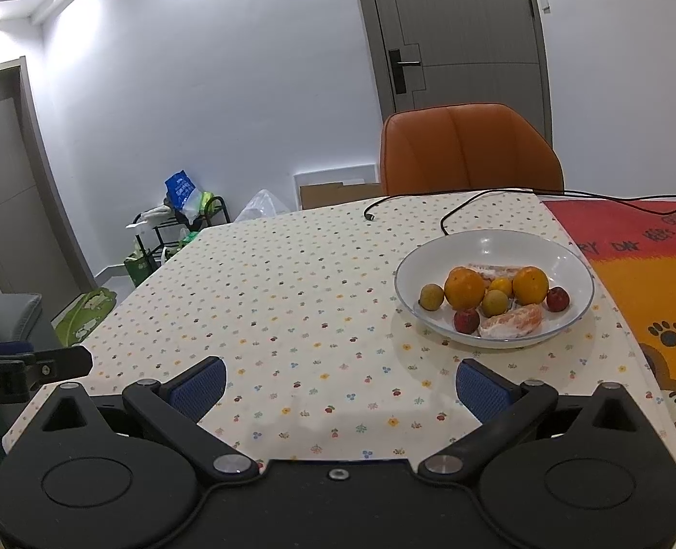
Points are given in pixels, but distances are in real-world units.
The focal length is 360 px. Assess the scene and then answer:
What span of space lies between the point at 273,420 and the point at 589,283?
0.32 m

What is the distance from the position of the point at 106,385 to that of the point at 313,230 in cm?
41.7

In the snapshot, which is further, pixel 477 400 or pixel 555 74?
pixel 555 74

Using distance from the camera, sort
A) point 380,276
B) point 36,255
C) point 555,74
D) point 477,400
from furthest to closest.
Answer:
point 36,255 → point 555,74 → point 380,276 → point 477,400

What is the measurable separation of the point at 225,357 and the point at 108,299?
2.48 m

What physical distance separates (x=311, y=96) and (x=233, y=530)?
1927mm

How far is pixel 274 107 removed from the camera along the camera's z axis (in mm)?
1764

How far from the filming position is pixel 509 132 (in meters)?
0.77

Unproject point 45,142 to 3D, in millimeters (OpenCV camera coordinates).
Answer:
(-2239, -1010, 1937)

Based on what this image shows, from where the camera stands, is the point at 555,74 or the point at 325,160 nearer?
the point at 555,74

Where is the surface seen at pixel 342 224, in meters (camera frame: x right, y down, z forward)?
(0.007, -0.089, 0.635)

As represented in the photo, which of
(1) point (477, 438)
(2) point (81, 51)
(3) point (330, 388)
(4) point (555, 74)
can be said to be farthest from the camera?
(2) point (81, 51)

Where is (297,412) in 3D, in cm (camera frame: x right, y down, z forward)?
(-3.4, 11.4, 28.4)

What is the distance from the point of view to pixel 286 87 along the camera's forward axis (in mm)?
1700

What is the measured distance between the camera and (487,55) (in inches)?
56.09

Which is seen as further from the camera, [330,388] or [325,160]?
[325,160]

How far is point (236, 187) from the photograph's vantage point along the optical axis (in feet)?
6.69

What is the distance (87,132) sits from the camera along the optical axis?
1988 millimetres

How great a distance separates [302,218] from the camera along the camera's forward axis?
693mm

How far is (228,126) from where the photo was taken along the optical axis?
1.86 m

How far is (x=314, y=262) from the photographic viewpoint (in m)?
0.52

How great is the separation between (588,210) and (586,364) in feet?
1.27

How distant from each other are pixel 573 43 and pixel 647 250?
123.8 cm
